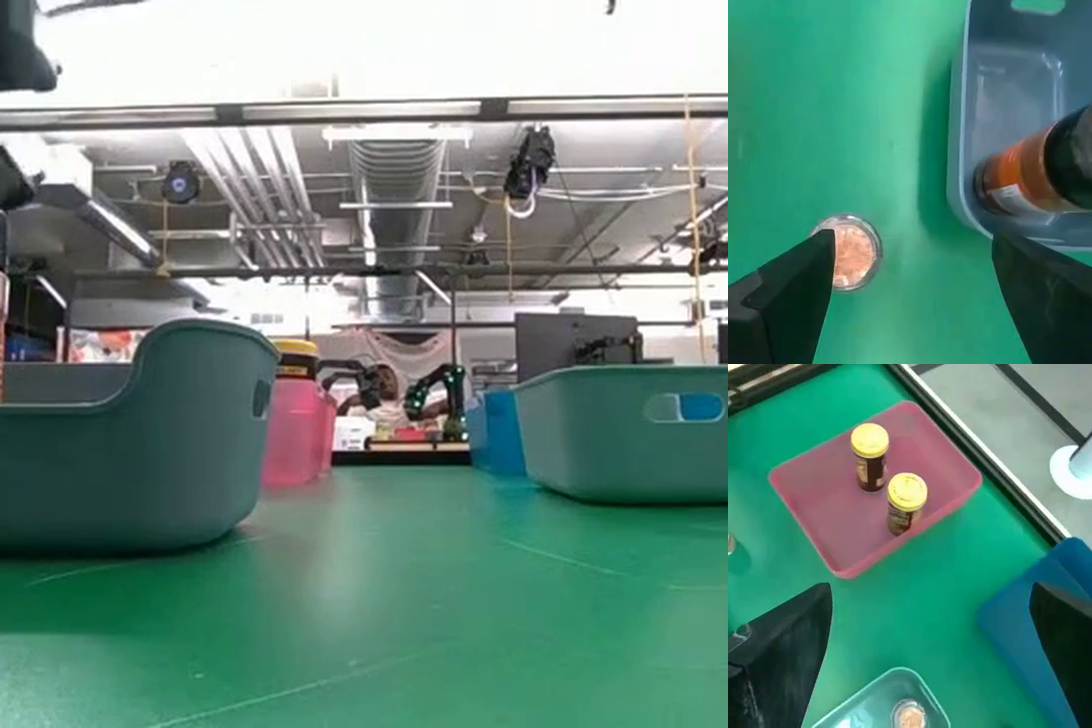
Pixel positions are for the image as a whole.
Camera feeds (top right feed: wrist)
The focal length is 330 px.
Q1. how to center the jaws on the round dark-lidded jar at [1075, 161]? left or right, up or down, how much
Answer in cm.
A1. Right 6.3 centimetres / up 2.1 centimetres.

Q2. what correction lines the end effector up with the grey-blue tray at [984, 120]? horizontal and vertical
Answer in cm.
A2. Right 6.0 centimetres / up 1.9 centimetres.

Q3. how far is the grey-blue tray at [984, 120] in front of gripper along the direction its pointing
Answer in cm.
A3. 13.9 centimetres.

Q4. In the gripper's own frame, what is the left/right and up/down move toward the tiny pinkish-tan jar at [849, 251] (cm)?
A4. Left 2.8 centimetres / down 2.9 centimetres.

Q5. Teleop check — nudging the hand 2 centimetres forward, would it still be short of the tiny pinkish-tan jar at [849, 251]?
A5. Yes.

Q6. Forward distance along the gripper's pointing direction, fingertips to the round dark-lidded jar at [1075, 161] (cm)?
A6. 2.5 centimetres.

